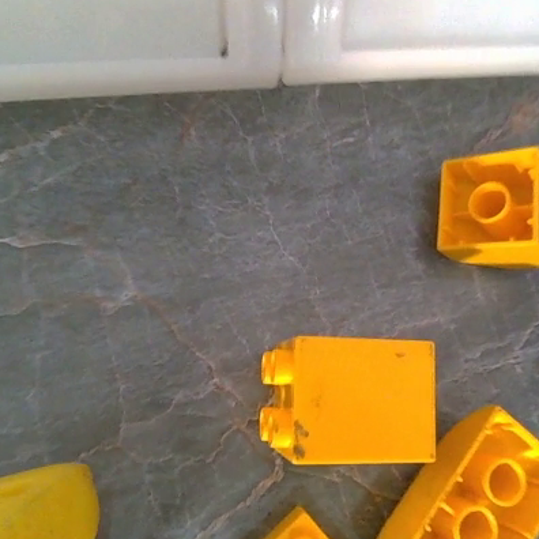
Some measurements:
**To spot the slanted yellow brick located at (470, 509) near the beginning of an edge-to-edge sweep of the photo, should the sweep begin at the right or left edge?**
right

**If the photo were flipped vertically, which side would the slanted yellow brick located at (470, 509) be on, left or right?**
right

